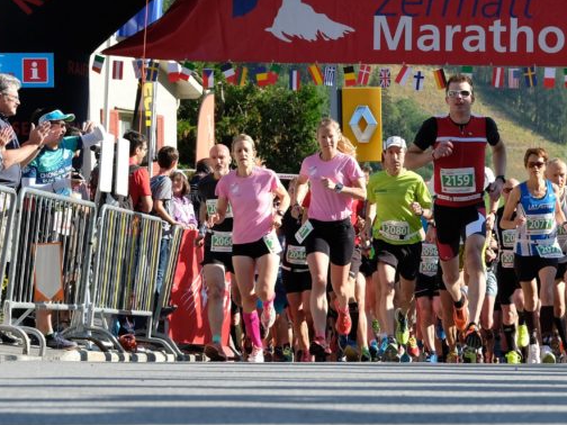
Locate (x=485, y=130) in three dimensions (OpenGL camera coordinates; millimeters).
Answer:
(1446, 583, -13726)

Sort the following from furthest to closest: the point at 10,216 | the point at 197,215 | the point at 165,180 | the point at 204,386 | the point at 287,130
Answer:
the point at 287,130, the point at 197,215, the point at 165,180, the point at 10,216, the point at 204,386

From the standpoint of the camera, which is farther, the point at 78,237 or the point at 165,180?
the point at 165,180

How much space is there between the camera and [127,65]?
19.6m

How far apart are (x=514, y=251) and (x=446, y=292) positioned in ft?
2.17

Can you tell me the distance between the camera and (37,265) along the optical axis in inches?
460

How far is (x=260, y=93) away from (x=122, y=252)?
5637 centimetres

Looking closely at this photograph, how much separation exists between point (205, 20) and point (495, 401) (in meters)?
12.5

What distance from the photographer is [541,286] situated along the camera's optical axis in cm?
1551

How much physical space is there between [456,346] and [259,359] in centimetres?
194

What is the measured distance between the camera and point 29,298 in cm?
1171

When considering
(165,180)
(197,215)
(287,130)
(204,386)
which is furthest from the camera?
(287,130)

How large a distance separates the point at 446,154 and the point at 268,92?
57.0 meters

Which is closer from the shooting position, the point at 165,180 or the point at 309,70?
the point at 165,180

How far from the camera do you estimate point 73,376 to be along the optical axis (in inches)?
320

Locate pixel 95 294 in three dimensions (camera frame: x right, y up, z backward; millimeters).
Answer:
(-1238, -535, -12753)

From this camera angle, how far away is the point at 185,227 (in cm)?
1555

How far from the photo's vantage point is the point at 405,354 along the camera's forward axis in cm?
1607

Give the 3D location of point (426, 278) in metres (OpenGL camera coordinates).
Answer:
(1.24, -0.57, -16.57)

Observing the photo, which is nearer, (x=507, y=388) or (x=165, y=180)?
(x=507, y=388)

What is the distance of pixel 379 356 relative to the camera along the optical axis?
15364 mm

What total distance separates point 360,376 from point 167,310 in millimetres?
6458

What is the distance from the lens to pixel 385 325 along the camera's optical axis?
15.6 m
